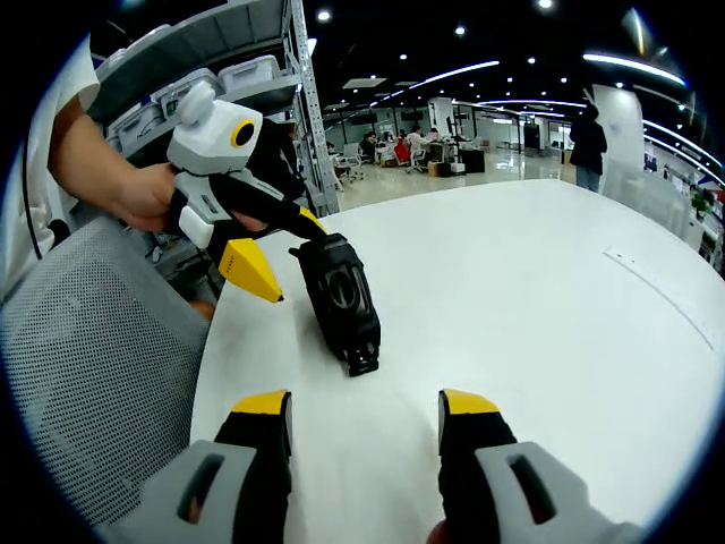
The distance from the camera to the surface at (480, 177) is 3.68 m.
Between the surface at (211, 389) and the surface at (370, 425), the one more in the foreground is the surface at (370, 425).
As for the surface at (487, 177) and the surface at (309, 408), the farther away is the surface at (487, 177).
Seen from the camera, the surface at (399, 124) lies at a depth of 5.27 m.
The z-distance from the camera to the surface at (298, 472) is 0.11 m.
Measured in 3D, the distance from the surface at (399, 124) to the surface at (298, 472) is 6.70 m.
